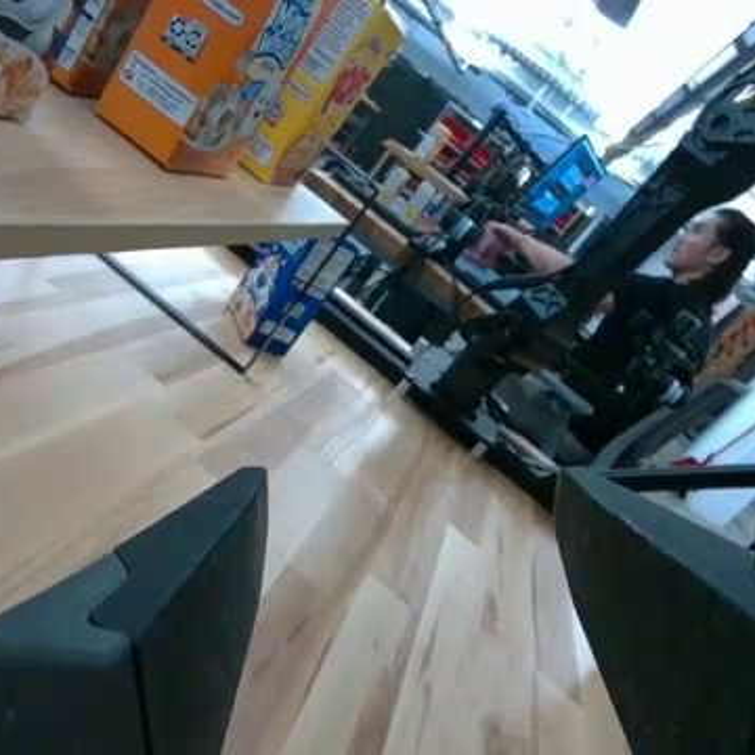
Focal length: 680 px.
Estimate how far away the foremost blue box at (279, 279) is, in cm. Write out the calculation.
Actual size ≈ 7.2 cm
Endpoints: (255, 263), (319, 307)
Size in pixels = √((319 - 255)² + (307 - 263)²) = 78 px
Depth = focal length · actual size / size in pixels = 680 · 7.2 / 78 = 62.8 cm
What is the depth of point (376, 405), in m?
0.682
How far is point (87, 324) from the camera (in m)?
0.458
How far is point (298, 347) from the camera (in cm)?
67.4
